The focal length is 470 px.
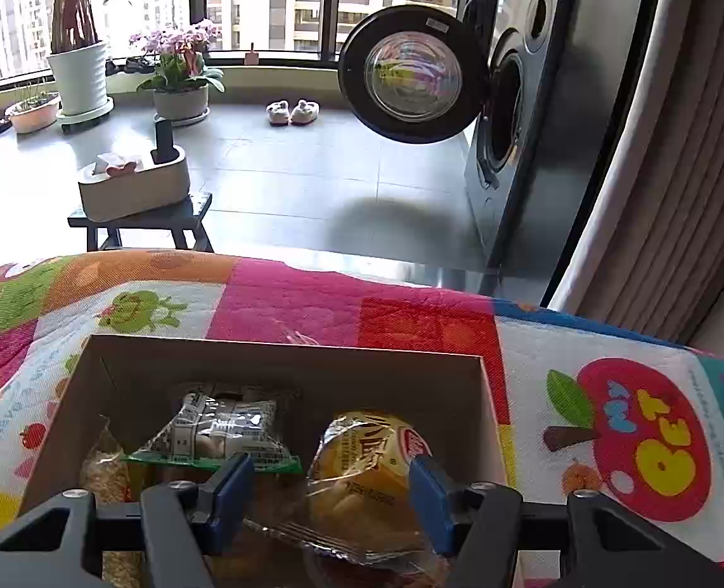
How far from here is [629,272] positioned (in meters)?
0.71

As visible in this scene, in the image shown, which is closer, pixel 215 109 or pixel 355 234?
pixel 355 234

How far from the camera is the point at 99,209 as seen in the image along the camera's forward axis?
880 mm

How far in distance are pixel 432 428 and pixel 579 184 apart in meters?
0.71

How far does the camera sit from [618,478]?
0.25 m

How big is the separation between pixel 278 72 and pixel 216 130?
0.51 meters

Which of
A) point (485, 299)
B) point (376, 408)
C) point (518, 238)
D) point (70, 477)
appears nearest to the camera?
point (70, 477)

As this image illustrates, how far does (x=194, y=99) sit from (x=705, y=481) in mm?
2221

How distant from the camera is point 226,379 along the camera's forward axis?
0.22m

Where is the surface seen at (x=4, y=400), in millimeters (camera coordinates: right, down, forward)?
(-244, 65, 250)

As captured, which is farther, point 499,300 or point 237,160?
point 237,160

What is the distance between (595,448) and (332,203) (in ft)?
4.43

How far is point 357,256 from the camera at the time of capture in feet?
4.37

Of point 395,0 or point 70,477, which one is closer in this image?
point 70,477

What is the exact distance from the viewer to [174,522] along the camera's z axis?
0.07 meters

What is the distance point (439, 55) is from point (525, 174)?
1.953 ft

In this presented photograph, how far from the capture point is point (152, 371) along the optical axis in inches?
8.54

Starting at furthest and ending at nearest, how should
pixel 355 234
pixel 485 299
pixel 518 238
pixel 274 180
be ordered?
pixel 274 180 > pixel 355 234 > pixel 518 238 > pixel 485 299

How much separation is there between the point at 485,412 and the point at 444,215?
54.84 inches

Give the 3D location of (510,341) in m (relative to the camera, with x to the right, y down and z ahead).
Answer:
(0.106, 0.032, 0.327)

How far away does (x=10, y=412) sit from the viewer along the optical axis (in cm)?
23.7

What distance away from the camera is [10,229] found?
4.256 ft

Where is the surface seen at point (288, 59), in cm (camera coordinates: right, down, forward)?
(-35.9, -122.4, 222.5)
